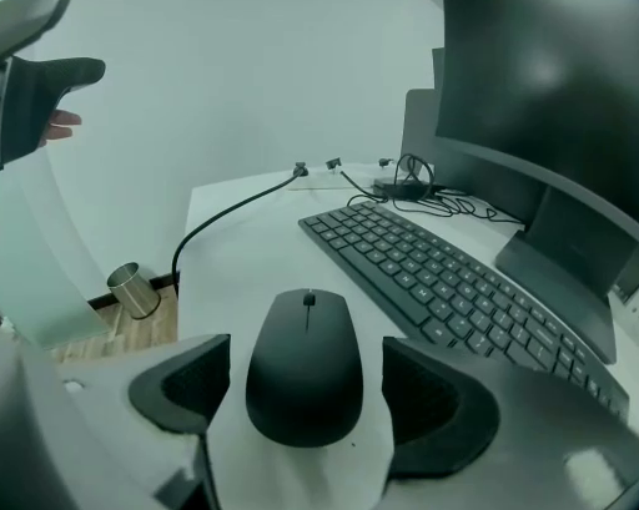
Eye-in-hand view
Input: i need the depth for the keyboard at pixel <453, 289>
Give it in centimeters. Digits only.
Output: 14.6
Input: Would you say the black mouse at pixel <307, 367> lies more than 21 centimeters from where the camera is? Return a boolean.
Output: false
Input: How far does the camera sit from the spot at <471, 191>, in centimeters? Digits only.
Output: 39.4
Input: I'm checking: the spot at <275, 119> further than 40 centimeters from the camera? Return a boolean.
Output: true
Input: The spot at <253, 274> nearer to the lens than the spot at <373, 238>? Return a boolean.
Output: true
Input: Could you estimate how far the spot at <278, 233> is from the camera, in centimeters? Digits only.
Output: 24.9
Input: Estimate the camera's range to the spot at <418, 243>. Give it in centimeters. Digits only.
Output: 20.1
